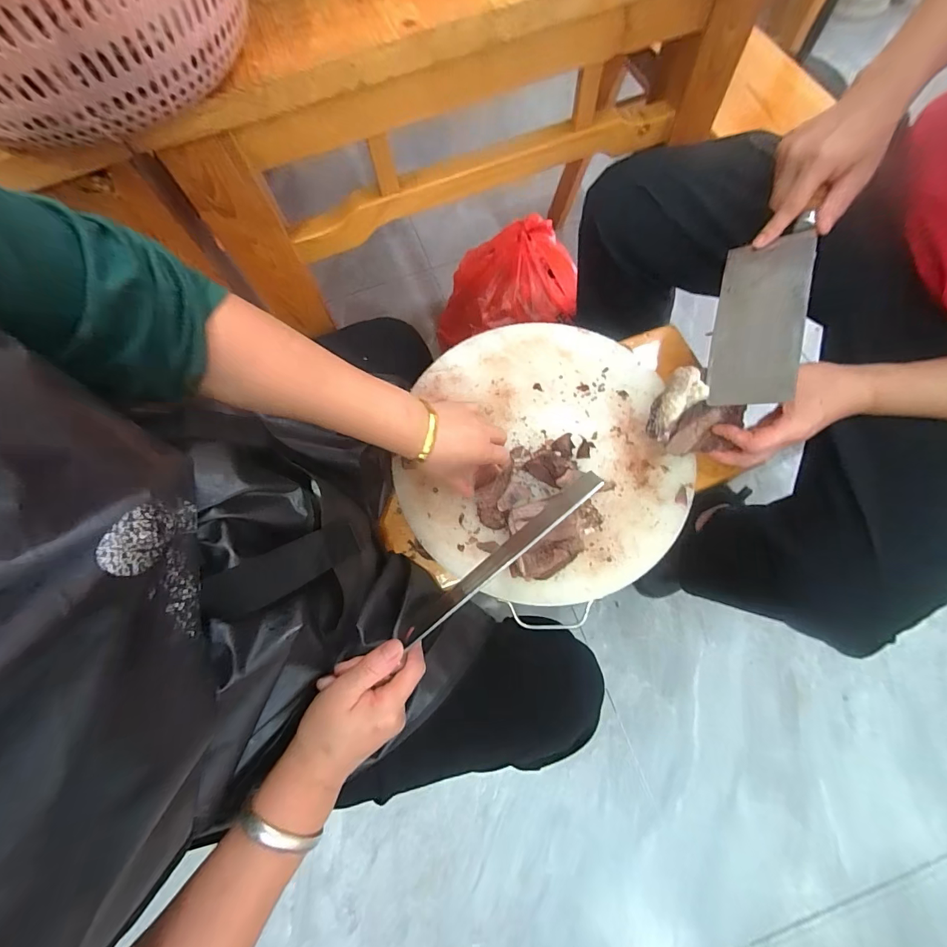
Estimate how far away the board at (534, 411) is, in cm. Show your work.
Edges: (393, 466), (695, 464)
Physical span ≈ 36.1 cm
Span in the image = sqrt((695 - 393)^2 + (466 - 464)^2) = 302 px
Focal length ≈ 420 px
Distance from the camera = focal length * physical span / span in the image = 420 * 36.1 / 302 = 50.2 cm
